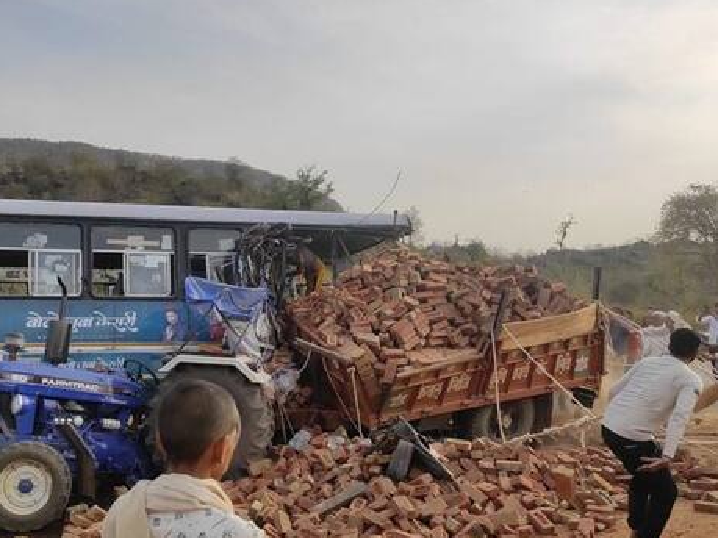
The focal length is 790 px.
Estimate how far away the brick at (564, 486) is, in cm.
637.1
